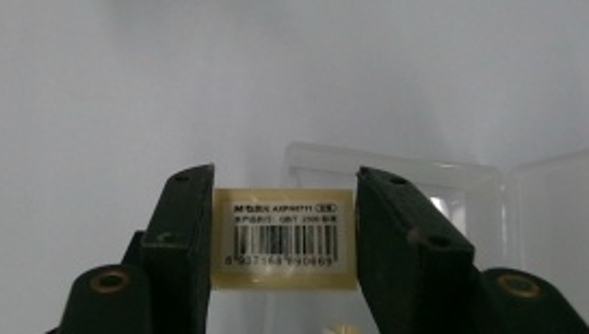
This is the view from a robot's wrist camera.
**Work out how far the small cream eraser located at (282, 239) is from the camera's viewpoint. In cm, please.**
8.6 centimeters

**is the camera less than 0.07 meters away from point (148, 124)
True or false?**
false

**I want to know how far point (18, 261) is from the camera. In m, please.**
0.149 meters

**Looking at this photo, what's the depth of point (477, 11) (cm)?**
20.7 centimeters

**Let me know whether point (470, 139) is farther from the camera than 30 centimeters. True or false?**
false

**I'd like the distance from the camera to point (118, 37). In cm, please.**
18.0 centimeters

